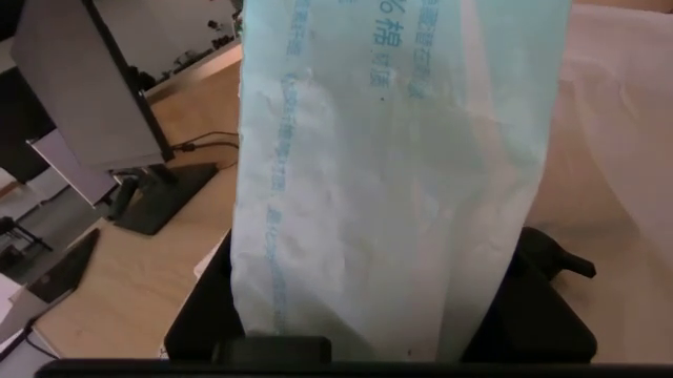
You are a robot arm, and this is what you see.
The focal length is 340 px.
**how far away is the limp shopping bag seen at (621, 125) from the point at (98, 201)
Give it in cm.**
133.9 centimeters.

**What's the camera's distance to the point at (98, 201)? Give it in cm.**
113.3 centimeters.

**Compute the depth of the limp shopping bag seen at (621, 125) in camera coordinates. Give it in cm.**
16.9 centimeters.

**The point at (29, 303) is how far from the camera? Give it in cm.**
60.9 centimeters.

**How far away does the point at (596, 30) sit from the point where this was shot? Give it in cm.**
15.7 centimeters.

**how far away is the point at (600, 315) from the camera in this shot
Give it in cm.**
16.3 centimeters.

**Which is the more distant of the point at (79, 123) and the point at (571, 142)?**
The point at (79, 123).

